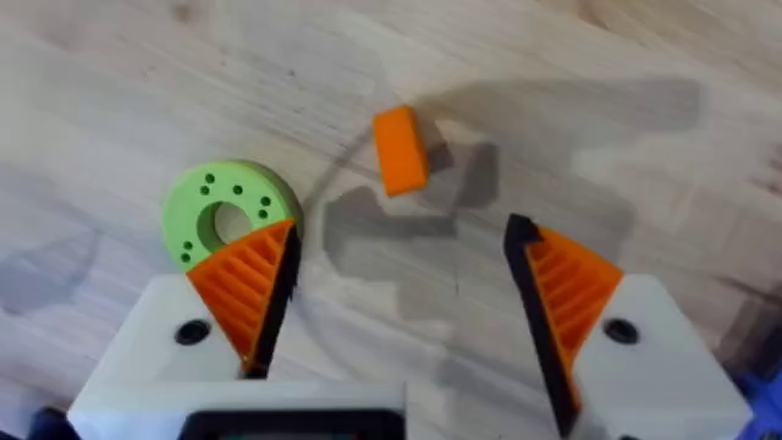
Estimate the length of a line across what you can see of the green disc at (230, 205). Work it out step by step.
Physical size ~ 8.7 cm
Opposite edges: (163, 227), (289, 188)
Size in the image = sqrt((289 - 163)**2 + (227 - 188)**2) = 132 px
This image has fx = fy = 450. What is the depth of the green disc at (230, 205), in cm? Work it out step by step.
Depth = focal length * physical size / size in the image = 450 * 8.7 / 132 = 29.7 cm
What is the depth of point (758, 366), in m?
0.29
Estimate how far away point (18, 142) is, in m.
0.31
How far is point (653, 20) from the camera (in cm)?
25.8
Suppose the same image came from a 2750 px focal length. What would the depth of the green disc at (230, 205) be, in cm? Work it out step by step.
Depth = focal length * physical size / size in the image = 2750 * 8.7 / 132 = 181.2 cm
